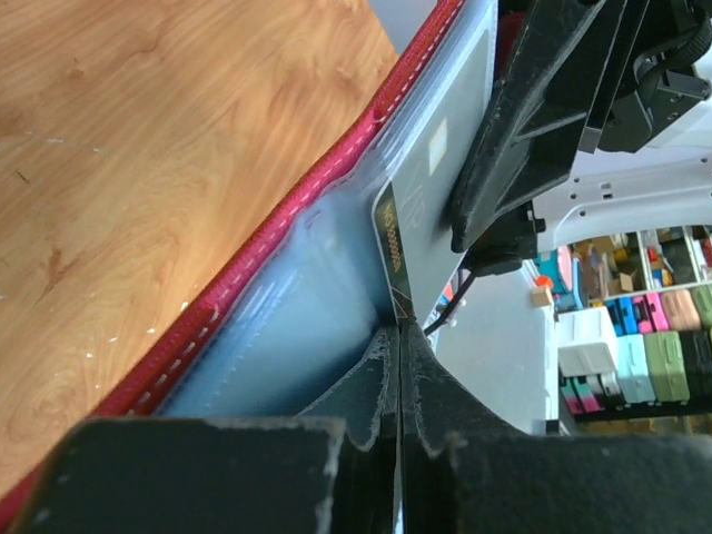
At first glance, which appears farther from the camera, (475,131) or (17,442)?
(17,442)

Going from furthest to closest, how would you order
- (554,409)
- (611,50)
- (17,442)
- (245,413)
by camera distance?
1. (554,409)
2. (17,442)
3. (611,50)
4. (245,413)

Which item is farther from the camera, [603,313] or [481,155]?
[603,313]

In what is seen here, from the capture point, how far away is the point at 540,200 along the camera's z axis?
0.443m

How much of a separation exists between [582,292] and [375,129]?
4.344 metres

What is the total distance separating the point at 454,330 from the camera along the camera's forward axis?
592 millimetres

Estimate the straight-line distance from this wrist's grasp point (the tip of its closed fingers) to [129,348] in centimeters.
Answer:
18.4

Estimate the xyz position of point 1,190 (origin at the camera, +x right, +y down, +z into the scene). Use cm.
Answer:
(-16.4, -3.5, 24.0)

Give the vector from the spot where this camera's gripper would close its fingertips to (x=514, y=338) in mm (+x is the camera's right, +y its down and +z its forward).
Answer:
(248, 99, 621)

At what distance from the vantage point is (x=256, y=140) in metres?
0.385

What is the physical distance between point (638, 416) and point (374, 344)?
4480mm

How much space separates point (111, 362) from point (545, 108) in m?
0.240

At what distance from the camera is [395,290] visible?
0.129 metres

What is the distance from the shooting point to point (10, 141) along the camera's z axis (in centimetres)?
24.8

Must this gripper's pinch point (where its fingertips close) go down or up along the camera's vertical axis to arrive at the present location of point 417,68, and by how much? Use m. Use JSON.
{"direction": "up", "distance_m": 0.066}

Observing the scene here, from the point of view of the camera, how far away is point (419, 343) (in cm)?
11.7

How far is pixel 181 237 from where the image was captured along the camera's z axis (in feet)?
1.021

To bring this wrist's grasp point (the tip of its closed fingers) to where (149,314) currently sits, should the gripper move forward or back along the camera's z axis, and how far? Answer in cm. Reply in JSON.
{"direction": "forward", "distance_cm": 13.6}

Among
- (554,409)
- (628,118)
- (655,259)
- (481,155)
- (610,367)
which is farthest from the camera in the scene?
(655,259)

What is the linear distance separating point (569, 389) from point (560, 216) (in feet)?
12.647

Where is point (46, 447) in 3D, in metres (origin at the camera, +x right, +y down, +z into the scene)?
(-0.139, 0.082, 0.230)

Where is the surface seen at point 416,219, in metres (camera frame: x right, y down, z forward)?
(0.016, -0.012, 0.122)

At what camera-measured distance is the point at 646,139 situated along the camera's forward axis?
26.7cm

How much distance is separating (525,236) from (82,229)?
1.175ft

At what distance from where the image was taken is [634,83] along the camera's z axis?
0.772 ft

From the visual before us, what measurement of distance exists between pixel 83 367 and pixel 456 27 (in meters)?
0.234

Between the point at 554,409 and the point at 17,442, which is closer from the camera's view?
the point at 17,442
